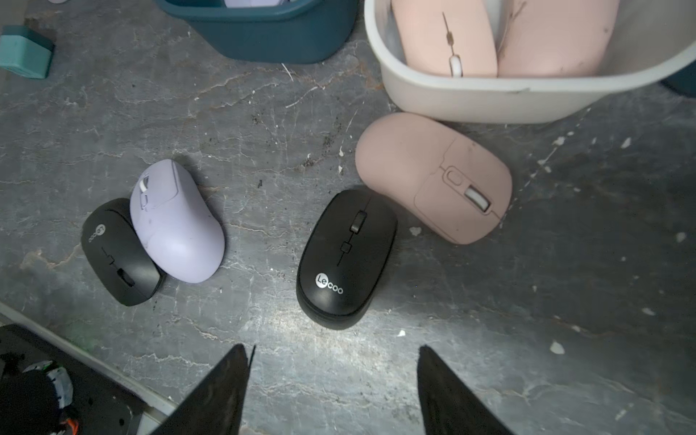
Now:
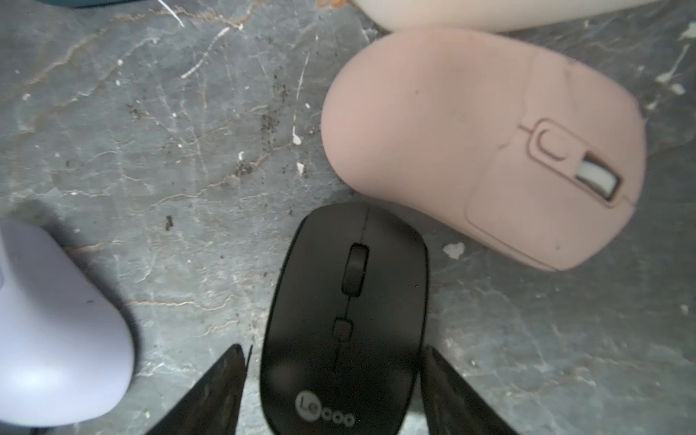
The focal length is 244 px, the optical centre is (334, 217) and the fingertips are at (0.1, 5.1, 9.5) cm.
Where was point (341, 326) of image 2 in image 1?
[345, 245]
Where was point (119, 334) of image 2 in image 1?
[219, 240]
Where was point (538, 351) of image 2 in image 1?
[451, 296]
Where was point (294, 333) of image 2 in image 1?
[321, 245]
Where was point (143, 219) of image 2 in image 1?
[245, 178]
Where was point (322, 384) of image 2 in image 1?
[330, 271]
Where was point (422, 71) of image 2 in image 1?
[405, 134]
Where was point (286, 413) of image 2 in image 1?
[310, 282]
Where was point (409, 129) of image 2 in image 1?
[394, 159]
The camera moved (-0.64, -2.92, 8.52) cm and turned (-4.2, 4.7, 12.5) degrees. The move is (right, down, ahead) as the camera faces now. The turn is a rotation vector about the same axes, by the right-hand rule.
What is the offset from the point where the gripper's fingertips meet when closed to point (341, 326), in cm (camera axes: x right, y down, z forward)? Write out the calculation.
In image 1: (345, 245)
Lens distortion: small
With the camera's turn undone = (345, 245) rotated by (4.2, -4.7, -12.5) degrees = (329, 226)
Disparity in y = 226 − 326 = -100 px
Pixels from centre = 226 − 217 = 9 px
Depth = (focal length × move down − pixels from centre × move ahead) / disparity = (244 × (-2.92) − 9 × 8.52) / (-100) = (-712.48 − 76.68) / (-100) = -789.16 / (-100) = 7.9 cm
Right of the camera ≈ 0.2 cm
Down from the camera ≈ 3.3 cm
Offset = (right, down, depth) − fingertips = (0.2, 3.3, 7.9) − (0.1, 5.1, 9.5) = (0.1, -1.8, -1.6) cm
Would closing now pinch that exact spot? no
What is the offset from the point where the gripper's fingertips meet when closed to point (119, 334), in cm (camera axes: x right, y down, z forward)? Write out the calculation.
In image 1: (219, 240)
Lens distortion: small
With the camera's turn undone = (219, 240) rotated by (4.2, -4.7, -12.5) degrees = (201, 250)
Disparity in y = 250 − 334 = -84 px
Pixels from centre = 250 − 217 = 33 px
Depth = (focal length × move down − pixels from centre × move ahead) / disparity = (244 × (-2.92) − 33 × 8.52) / (-84) = (-712.48 − 281.16) / (-84) = -993.64 / (-84) = 11.8 cm
Right of the camera ≈ -10.4 cm
Down from the camera ≈ 5.3 cm
Offset = (right, down, depth) − fingertips = (-10.4, 5.3, 11.8) − (0.1, 5.1, 9.5) = (-10.5, 0.2, 2.3) cm
Would closing now pinch that exact spot? no
